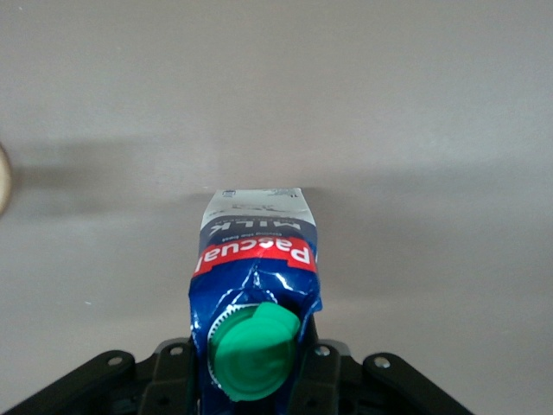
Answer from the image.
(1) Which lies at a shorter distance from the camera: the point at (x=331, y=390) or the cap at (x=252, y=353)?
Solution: the point at (x=331, y=390)
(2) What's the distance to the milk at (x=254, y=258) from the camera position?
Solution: around 12.2cm
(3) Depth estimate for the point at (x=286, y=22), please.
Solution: around 33.2cm
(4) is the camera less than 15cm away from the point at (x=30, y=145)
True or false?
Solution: false
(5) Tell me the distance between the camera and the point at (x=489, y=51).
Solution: around 34.7cm
